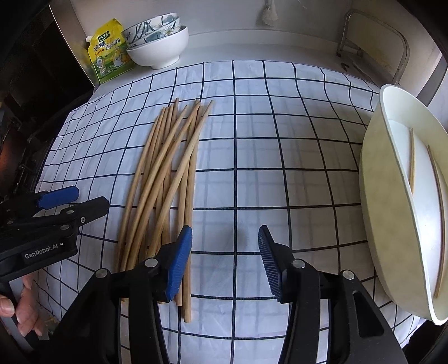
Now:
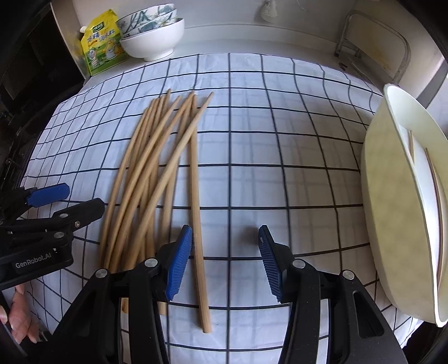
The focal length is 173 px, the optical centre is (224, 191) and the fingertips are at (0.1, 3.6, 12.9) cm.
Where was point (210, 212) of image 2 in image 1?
[216, 212]
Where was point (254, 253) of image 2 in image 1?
[257, 248]
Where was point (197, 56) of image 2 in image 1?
[202, 65]
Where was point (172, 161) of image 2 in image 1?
[181, 166]
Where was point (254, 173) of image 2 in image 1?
[258, 176]
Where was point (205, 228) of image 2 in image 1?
[210, 226]
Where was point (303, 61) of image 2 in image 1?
[304, 65]
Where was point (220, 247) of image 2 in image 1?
[226, 243]
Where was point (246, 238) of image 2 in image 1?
[250, 235]
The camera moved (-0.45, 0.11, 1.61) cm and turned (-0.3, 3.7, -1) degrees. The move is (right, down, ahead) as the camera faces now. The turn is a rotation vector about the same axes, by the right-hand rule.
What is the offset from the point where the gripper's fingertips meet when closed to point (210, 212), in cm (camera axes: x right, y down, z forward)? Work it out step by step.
Match in image 1: (216, 212)
Lens distortion: small
With the camera's turn undone = (216, 212) rotated by (0.3, -3.7, 1) degrees = (204, 211)
Shift in x = 204 - 210 = -6 px, too small to triangulate
Depth by eye ~ 13.3 cm
Right of the camera = (x - centre x) * depth / focal length = (210 - 224) * 13.3 / 173 = -1.1 cm
Down from the camera = (y - centre y) * depth / focal length = (212 - 191) * 13.3 / 173 = 1.6 cm
Offset = (right, down, depth) - fingertips = (-1.1, 1.6, 13.3) - (0.1, 3.6, 12.9) = (-1.2, -2.0, 0.4) cm
If I closed now, would that point be between the fingertips? no
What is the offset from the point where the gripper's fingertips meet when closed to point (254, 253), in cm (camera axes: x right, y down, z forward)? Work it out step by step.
Match in image 1: (257, 248)
Lens distortion: small
With the camera's turn undone = (257, 248) rotated by (0.3, -3.7, 1) degrees = (245, 247)
Shift in x = 245 - 254 = -9 px, too small to triangulate
Depth by eye ~ 12.0 cm
Right of the camera ~ 2.2 cm
Down from the camera ~ 4.6 cm
Offset = (right, down, depth) - fingertips = (2.2, 4.6, 12.0) - (0.1, 3.6, 12.9) = (2.1, 1.0, -0.9) cm
If I closed now, would that point be between the fingertips? maybe
